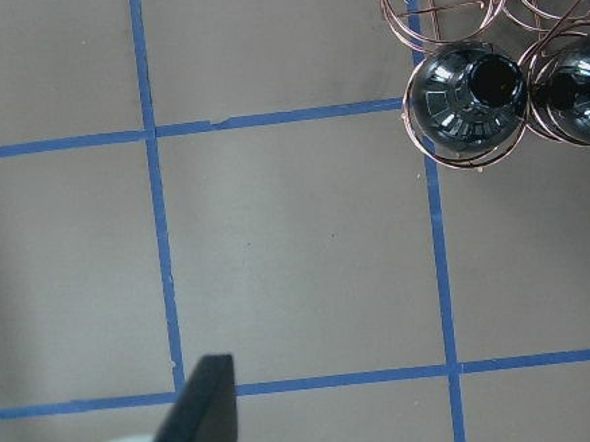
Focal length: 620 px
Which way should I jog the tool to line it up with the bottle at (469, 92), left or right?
Right, I think.
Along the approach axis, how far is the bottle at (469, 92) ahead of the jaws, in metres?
0.143 m in the pointing direction.
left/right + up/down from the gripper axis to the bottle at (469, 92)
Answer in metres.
Move 0.033 m right and 0.065 m up.
